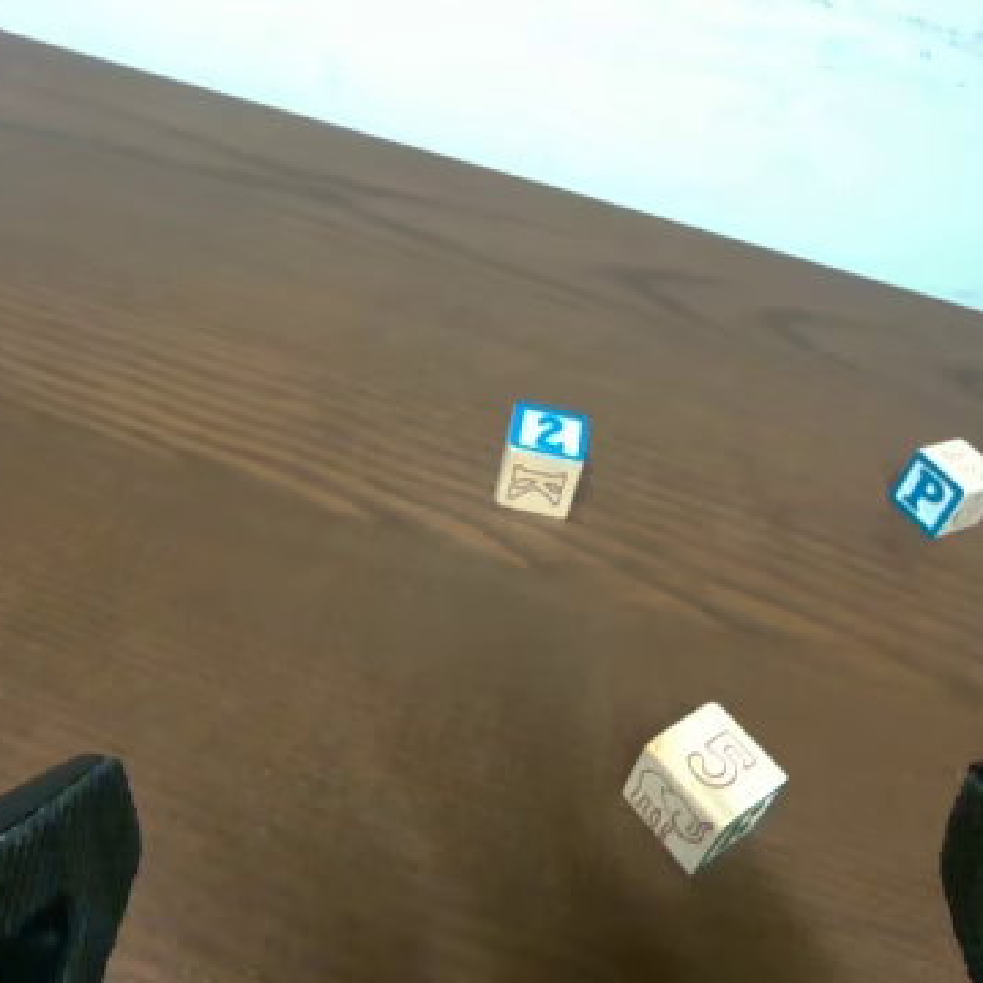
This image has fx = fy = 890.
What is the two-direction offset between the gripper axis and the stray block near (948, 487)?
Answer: Shift 17.6 centimeters right and 9.1 centimeters down.
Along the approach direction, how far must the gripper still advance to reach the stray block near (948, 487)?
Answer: I'd say 26.8 centimeters.
